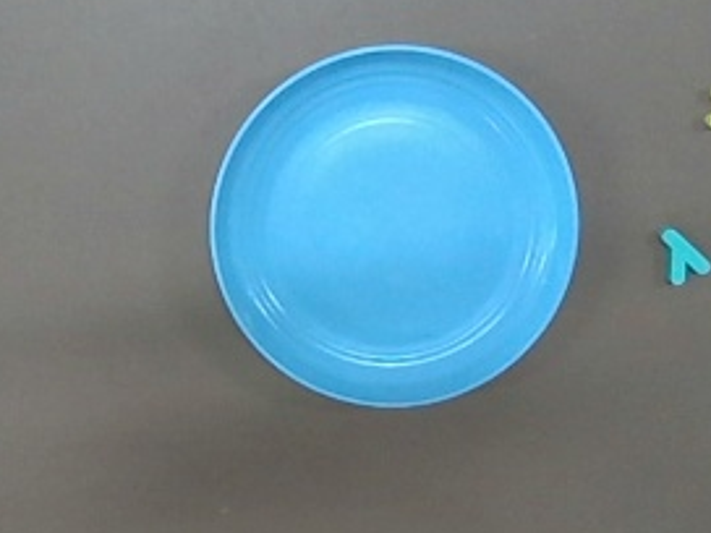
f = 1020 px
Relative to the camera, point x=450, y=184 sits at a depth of 0.563 m.
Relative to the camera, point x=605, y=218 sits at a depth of 0.577 m.
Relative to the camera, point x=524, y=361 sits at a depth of 0.591 m.
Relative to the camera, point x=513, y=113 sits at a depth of 0.545 m.
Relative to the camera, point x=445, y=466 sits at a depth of 0.600 m.
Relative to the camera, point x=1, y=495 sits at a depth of 0.589 m.
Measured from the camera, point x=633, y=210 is 0.578 m away.
